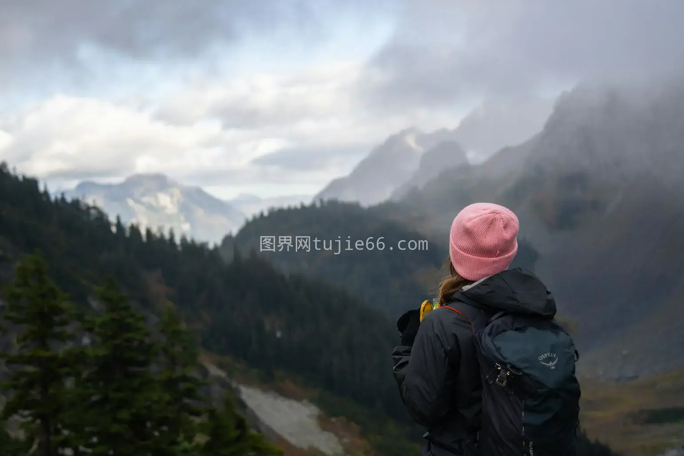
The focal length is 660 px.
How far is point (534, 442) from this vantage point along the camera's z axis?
158 inches

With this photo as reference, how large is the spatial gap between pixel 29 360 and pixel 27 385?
2.28 ft

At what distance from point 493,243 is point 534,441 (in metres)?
1.34

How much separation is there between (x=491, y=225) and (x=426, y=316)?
0.81m

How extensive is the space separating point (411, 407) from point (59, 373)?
15146mm

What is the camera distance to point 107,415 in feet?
55.5

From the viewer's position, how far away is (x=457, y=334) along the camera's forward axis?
14.1 feet

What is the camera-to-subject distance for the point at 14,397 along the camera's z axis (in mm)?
16690

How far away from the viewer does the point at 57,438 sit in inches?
664

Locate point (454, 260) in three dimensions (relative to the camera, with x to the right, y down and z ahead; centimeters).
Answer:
(81, 23, 477)

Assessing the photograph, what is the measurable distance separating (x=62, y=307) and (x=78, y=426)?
122 inches

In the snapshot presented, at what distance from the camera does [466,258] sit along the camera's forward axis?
4704 millimetres

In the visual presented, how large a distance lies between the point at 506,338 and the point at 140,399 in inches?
593

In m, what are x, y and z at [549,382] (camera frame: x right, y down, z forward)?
(1.24, 0.93, 3.97)

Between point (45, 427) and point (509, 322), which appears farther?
point (45, 427)

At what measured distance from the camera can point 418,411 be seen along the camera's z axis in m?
4.42

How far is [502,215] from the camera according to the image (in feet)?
15.4

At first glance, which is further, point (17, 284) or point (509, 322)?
point (17, 284)

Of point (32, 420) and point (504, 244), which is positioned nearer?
point (504, 244)

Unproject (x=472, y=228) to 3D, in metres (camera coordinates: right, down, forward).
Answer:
(0.92, 0.00, 4.65)

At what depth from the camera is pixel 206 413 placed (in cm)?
1781
